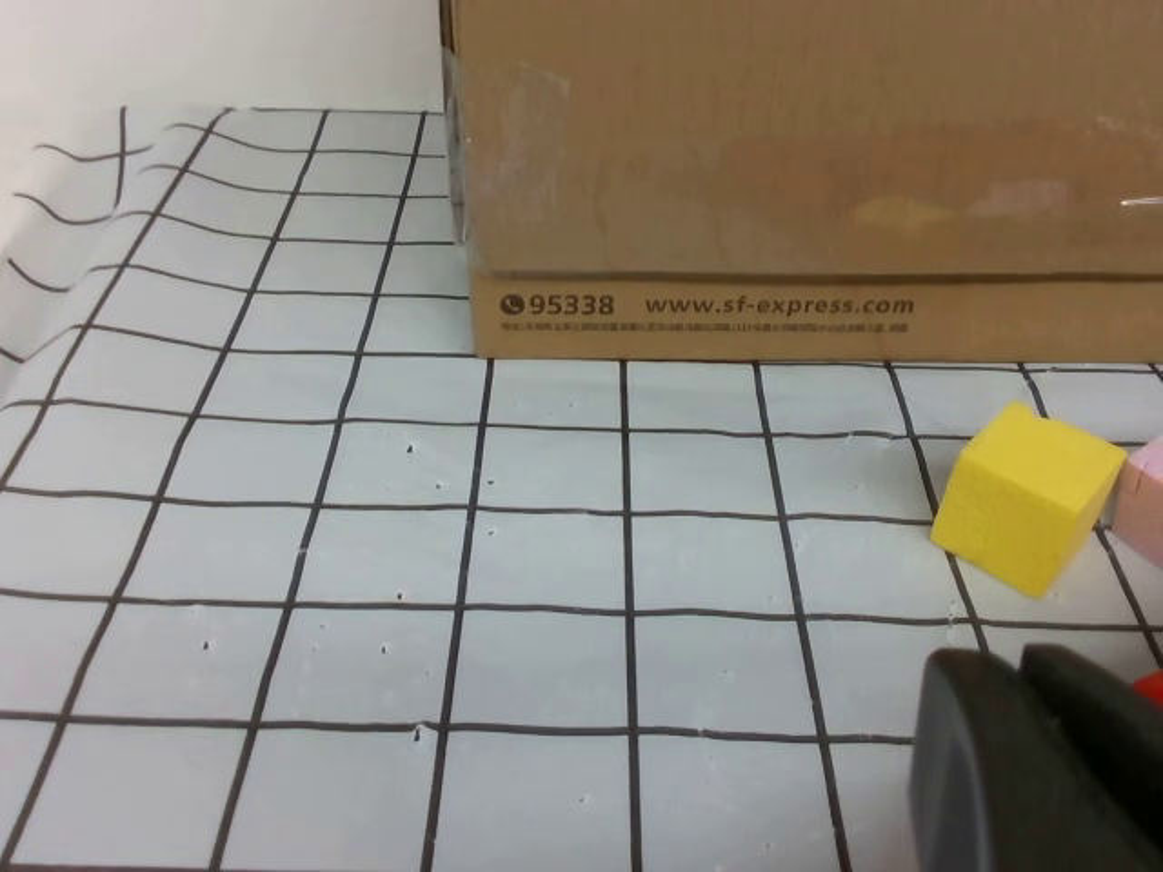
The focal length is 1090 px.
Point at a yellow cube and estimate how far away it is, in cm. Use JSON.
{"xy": [1031, 482], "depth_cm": 32.3}
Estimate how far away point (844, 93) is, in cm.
34.2
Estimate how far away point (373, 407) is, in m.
0.396
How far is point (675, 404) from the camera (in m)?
0.402
